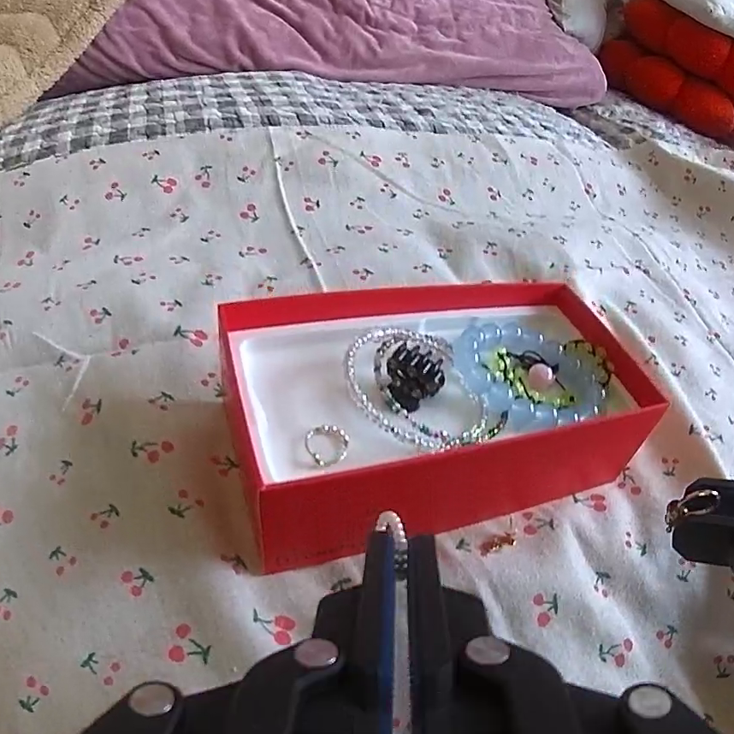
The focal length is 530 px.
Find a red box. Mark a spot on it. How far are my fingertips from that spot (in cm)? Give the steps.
Where the fingertips would meet: pixel (396, 554), depth ~ 13.1 cm
Red box: pixel (308, 521), depth ~ 16.9 cm
Forward = object depth - fingertip depth = 16.9 - 13.1 = 3.8 cm
Right of the fingertips ~ -2.9 cm
Down from the fingertips ~ -0.1 cm
Distance = sqrt(forward**2 + right**2 + down**2) = sqrt(3.8**2 + (-2.9)**2 + (-0.1)**2) = 4.8 cm
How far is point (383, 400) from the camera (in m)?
0.21
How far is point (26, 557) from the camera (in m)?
0.16
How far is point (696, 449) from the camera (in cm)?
25.3
